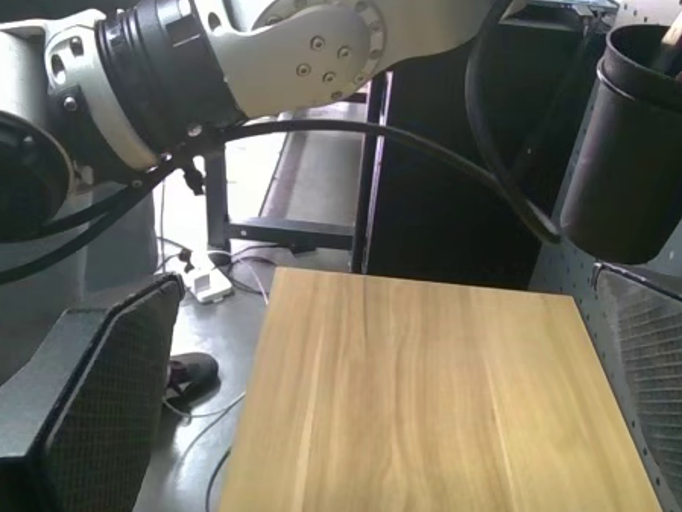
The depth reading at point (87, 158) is 23.1 cm.
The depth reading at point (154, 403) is 9.1 cm.
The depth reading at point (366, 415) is 43.4 cm.
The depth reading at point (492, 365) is 48.7 cm.
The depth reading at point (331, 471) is 39.4 cm.
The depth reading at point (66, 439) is 6.4 cm.
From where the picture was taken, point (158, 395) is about 9.3 cm away.
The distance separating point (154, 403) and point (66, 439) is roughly 2.7 cm.
